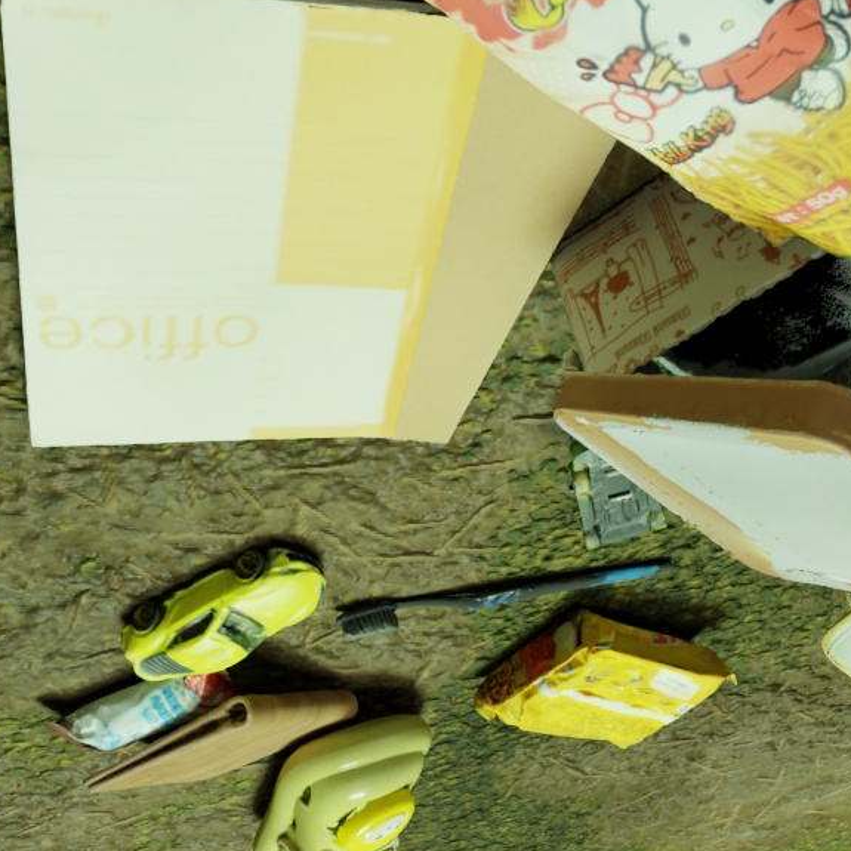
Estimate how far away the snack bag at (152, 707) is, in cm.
70.9
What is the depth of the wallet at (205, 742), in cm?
74.3
